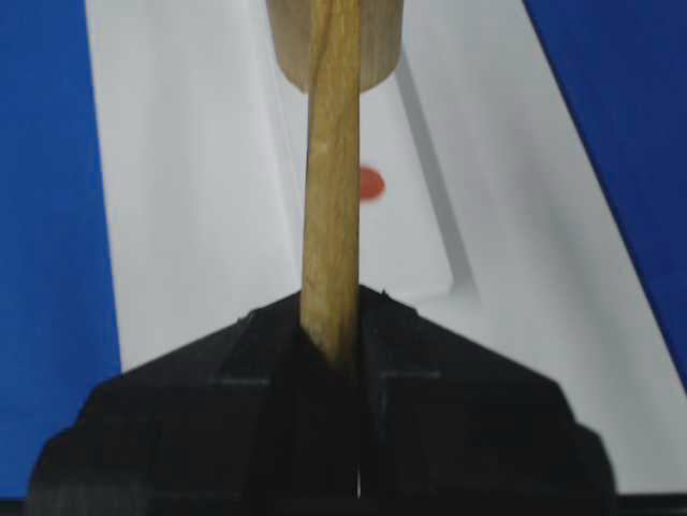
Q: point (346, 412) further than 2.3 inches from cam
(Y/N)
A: Y
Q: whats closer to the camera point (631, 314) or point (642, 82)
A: point (631, 314)
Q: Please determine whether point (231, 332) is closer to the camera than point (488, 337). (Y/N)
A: Y
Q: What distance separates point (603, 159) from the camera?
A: 13.4 inches
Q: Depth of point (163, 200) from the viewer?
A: 12.5 inches
